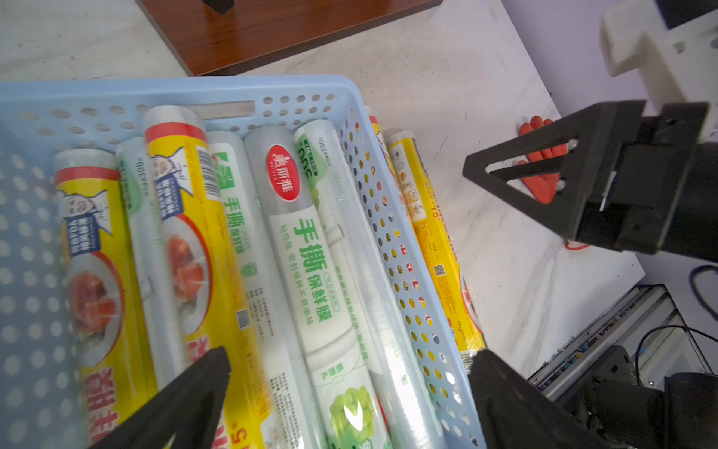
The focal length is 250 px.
Camera distance of pixel (604,332)? Answer: 39.9 centimeters
Check which of pixel (171,174) and pixel (442,161) is farther from the camera. Answer: Pixel (442,161)
how far is pixel (604,332) from pixel (375,263) in real life Answer: 43.1 centimeters
Need the closer of pixel (583,311) and pixel (375,263) to the camera. Answer: Pixel (375,263)
